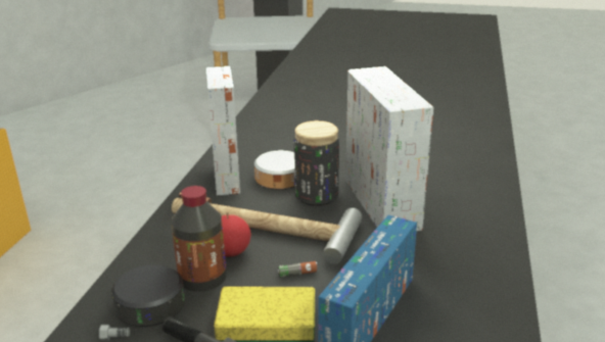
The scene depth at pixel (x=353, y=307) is 65.0 cm.
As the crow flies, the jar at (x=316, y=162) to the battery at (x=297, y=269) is 19.3 cm.
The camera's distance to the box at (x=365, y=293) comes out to 67.5 cm.
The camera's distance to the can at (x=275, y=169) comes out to 104.5 cm.
